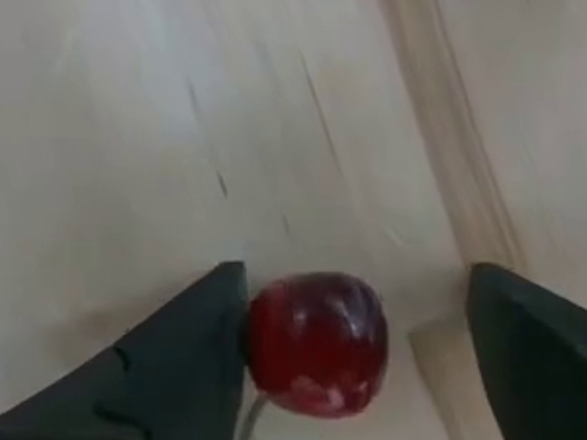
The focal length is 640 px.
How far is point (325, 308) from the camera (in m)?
0.098
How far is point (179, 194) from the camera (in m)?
0.109
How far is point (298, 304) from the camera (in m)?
0.098
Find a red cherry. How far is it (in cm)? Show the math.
Position in the image: (317, 345)
Edges: (318, 272), (318, 417)
Size in the image = 417 - 272 = 145 px
Real size ~ 2.2 cm
Distance = focal length * real size / size in the image = 640 * 2.2 / 145 = 9.7 cm
